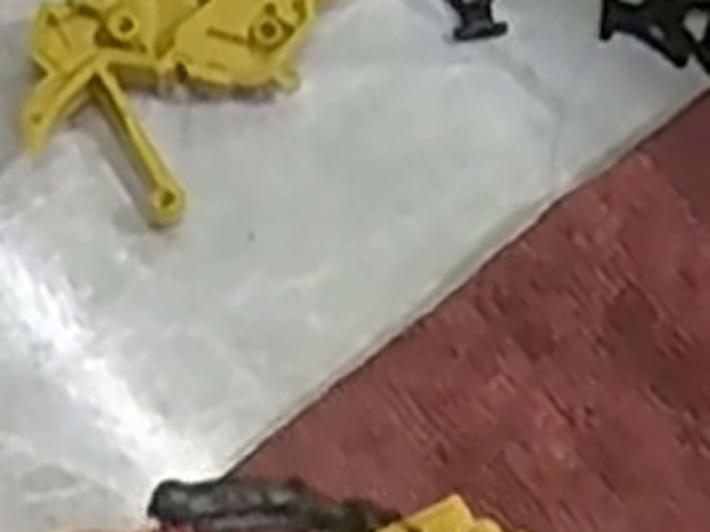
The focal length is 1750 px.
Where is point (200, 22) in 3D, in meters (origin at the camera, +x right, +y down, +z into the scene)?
(-0.033, -0.053, 0.378)

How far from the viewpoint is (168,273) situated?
1.206ft

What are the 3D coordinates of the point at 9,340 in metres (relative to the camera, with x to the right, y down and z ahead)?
(-0.069, 0.015, 0.359)

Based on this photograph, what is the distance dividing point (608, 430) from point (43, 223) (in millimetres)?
124

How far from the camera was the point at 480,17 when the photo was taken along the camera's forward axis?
389mm

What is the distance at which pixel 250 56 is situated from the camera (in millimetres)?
378

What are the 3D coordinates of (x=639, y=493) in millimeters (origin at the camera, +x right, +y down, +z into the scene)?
(56, 45, 345)

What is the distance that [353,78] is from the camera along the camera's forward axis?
38.4 cm

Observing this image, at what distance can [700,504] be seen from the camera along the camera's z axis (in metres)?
0.344

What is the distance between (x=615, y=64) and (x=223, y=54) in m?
0.087

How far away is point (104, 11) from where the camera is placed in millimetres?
376

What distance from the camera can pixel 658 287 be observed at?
35.4 cm

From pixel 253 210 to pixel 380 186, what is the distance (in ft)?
0.090

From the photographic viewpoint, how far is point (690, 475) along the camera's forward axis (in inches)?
13.60

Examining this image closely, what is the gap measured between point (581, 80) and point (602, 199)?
3.9 centimetres

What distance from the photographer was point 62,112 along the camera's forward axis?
0.371 meters
